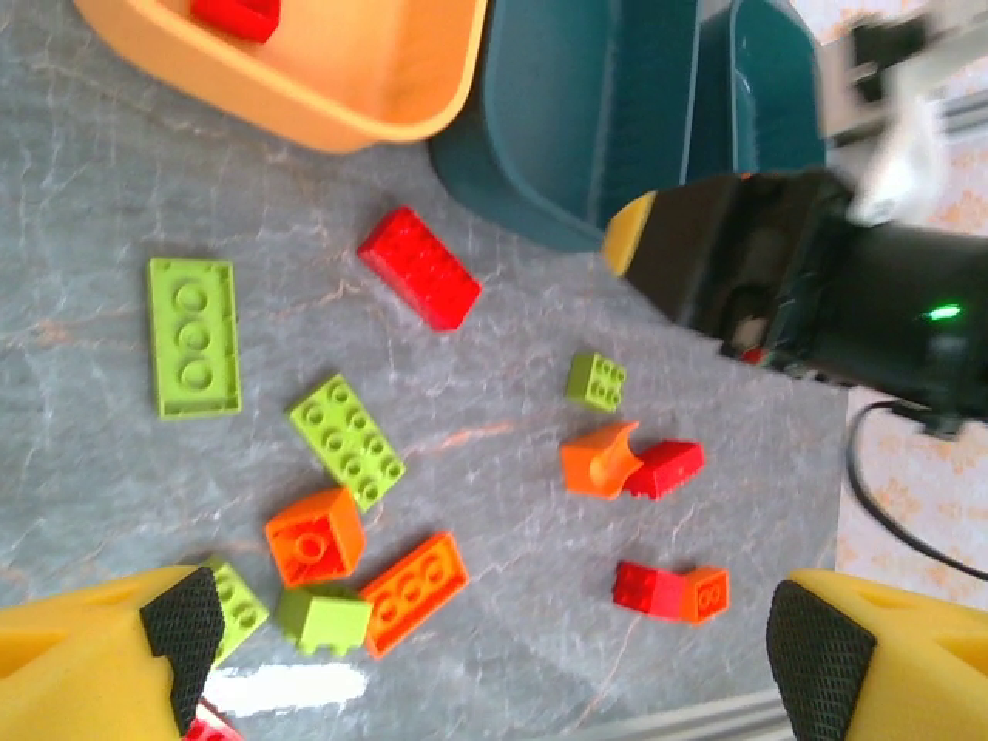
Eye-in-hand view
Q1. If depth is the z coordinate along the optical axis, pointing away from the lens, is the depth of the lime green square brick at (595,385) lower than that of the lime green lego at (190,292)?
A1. no

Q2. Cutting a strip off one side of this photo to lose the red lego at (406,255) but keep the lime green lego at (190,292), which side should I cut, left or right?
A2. right

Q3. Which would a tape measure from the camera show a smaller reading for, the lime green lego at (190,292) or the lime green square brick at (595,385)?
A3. the lime green lego

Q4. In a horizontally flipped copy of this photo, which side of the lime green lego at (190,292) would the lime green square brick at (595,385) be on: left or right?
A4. left

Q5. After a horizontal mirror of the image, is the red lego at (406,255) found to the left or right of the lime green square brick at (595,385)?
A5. right

